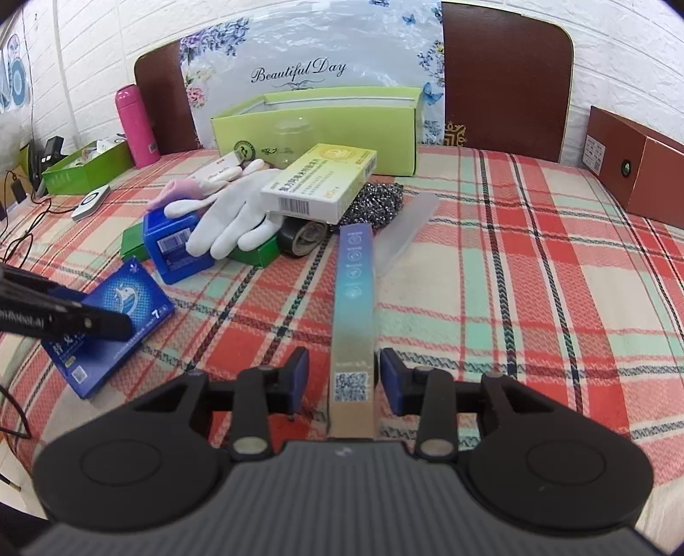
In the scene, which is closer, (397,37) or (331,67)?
(397,37)

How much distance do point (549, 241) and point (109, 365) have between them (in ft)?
1.292

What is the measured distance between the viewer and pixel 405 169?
0.366m

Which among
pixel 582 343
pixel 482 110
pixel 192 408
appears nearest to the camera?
pixel 192 408

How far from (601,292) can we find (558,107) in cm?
34.1

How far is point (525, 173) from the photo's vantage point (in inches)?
14.41

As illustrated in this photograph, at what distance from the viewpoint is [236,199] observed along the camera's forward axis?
0.263 meters

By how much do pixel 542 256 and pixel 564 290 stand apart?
0.045 m

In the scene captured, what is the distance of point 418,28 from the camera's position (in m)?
0.359

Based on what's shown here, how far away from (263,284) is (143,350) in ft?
0.368

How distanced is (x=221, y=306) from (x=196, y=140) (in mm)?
517

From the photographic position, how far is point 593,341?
0.589 feet

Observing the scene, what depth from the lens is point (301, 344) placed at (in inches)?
8.11

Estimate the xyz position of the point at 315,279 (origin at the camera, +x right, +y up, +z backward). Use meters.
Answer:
(-0.022, -0.003, -0.252)

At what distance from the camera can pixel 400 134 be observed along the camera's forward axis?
1.100 ft

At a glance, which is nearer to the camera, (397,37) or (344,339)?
(344,339)

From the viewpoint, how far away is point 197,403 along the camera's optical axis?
0.237 ft

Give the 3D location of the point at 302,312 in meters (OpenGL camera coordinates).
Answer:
(-0.029, -0.026, -0.228)

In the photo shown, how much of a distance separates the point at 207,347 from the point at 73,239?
14.68 inches

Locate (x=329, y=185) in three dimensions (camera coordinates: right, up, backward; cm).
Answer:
(-1.0, 7.3, -24.9)

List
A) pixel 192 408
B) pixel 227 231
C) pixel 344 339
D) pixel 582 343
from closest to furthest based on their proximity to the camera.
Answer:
1. pixel 192 408
2. pixel 344 339
3. pixel 582 343
4. pixel 227 231

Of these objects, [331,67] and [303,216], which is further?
[331,67]

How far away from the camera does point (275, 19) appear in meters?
0.390
